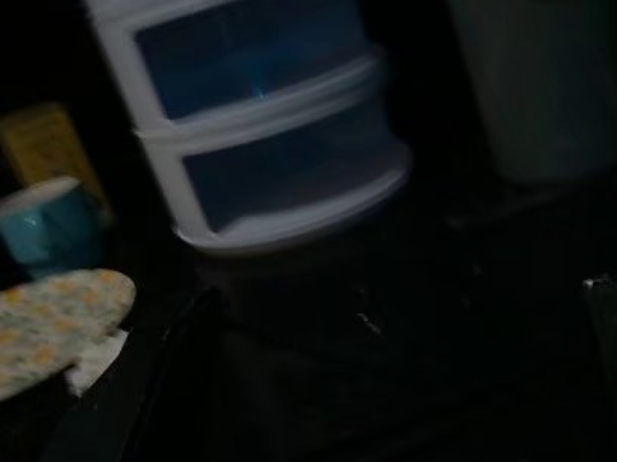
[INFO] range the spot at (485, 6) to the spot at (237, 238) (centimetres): 25.7
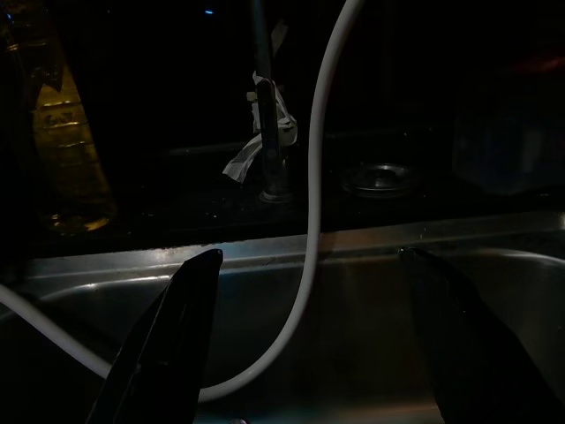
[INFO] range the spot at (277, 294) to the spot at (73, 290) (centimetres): 18.1
